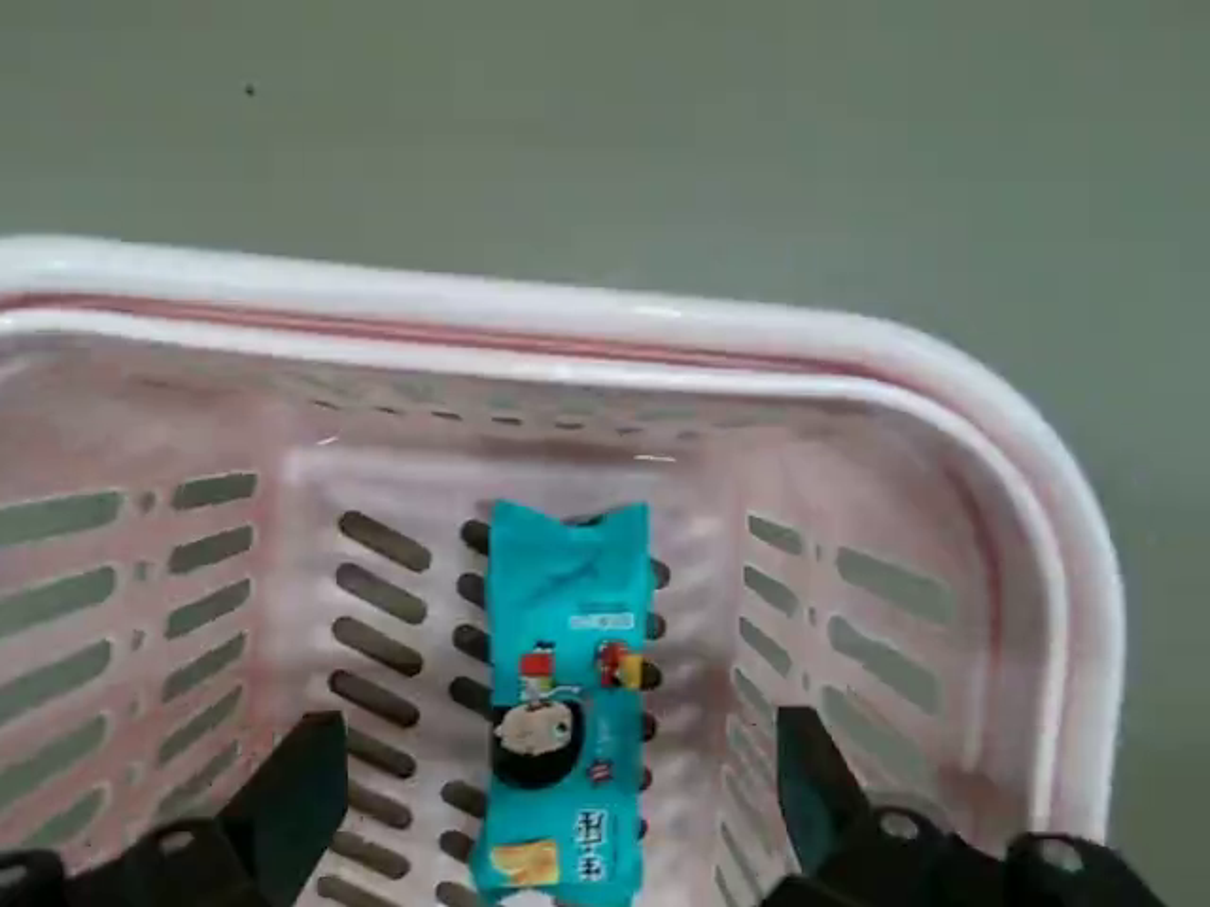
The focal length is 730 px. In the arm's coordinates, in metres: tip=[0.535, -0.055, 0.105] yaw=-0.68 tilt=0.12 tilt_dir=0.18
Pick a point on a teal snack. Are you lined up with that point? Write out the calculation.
Teal snack: pixel (570, 586)
Going straight down, the gripper lands at: (563, 633)
Offset right in the picture ≈ 0.001 m
Offset up in the picture ≈ 0.013 m
Picture right, in the arm's axes = (cos(yaw), sin(yaw)) = (cos(-0.68), sin(-0.68)) = (0.778, -0.629)
Picture up, in the arm's axes = (-sin(yaw), cos(yaw)) = (0.629, 0.778)
Move = offset right × picture right + offset up × picture up = 0.001 × (0.778, -0.629) + 0.013 × (0.629, 0.778) = (0.009, 0.009) m
New position = tip + move = (0.535, -0.055) + (0.009, 0.009) = (0.544, -0.046) m
Length of the move = √(0.009² + 0.009²) = 0.013 m
Lined up (within 0.02 m)? 0.013 < 0.02, so yes
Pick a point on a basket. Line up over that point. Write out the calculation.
Basket: pixel (254, 448)
Going straight down, the gripper lands at: (563, 633)
Offset right in the picture ≈ -0.093 m
Offset up in the picture ≈ 0.056 m
Picture right, in the arm's axes = (cos(yaw), sin(yaw)) = (cos(-0.68), sin(-0.68)) = (0.778, -0.629)
Picture up, in the arm's axes = (-sin(yaw), cos(yaw)) = (0.629, 0.778)
Move = offset right × picture right + offset up × picture up = -0.093 × (0.778, -0.629) + 0.056 × (0.629, 0.778) = (-0.037, 0.102) m
New position = tip + move = (0.535, -0.055) + (-0.037, 0.102) = (0.498, 0.047) m
Length of the move = √((-0.037)² + 0.102²) = 0.109 m
Already lined up (within 0.02 m)? 0.109 ≥ 0.02, so no
